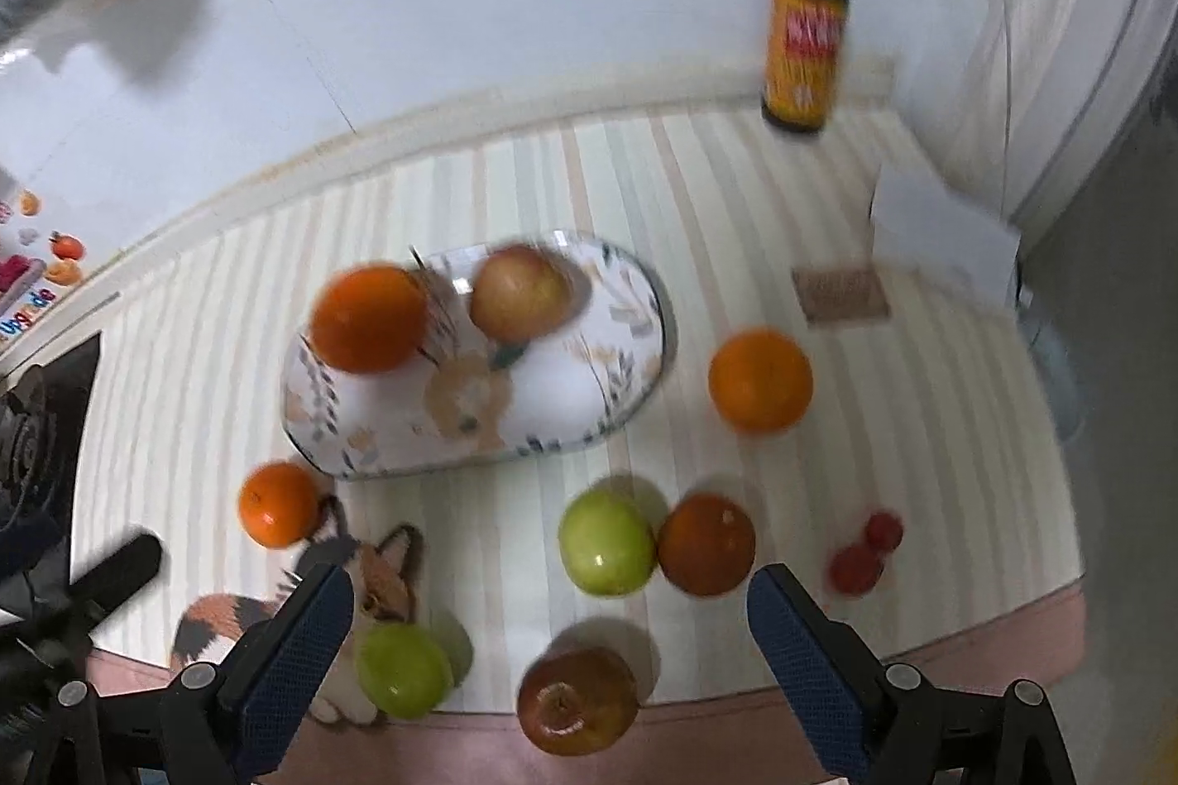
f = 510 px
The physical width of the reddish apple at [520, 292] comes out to sixty-three millimetres.
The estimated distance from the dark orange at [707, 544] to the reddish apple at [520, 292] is one hundred seventy-six millimetres.
